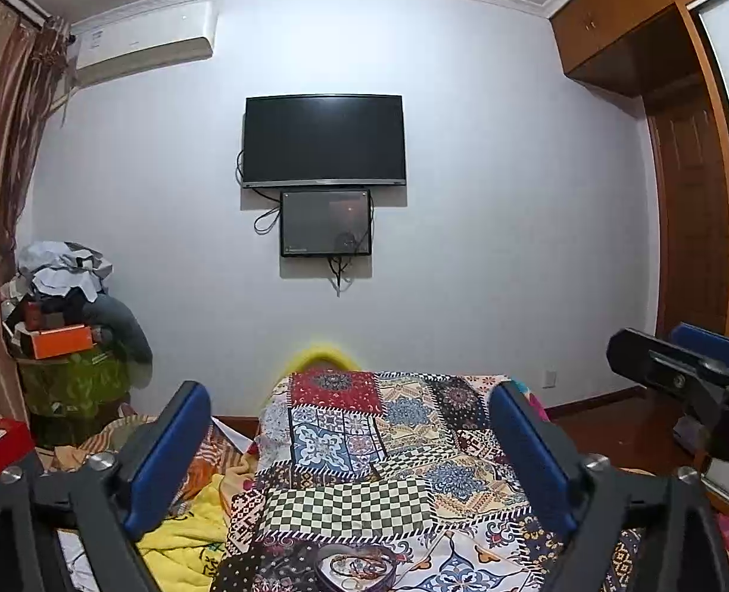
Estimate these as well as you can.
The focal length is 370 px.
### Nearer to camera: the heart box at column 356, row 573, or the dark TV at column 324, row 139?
heart box

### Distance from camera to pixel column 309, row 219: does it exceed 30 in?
yes

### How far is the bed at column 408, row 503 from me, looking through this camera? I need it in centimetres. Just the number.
48.4

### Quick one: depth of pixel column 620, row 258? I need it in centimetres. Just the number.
184.6

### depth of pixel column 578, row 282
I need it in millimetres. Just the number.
1826

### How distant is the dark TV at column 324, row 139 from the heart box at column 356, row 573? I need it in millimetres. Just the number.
1576

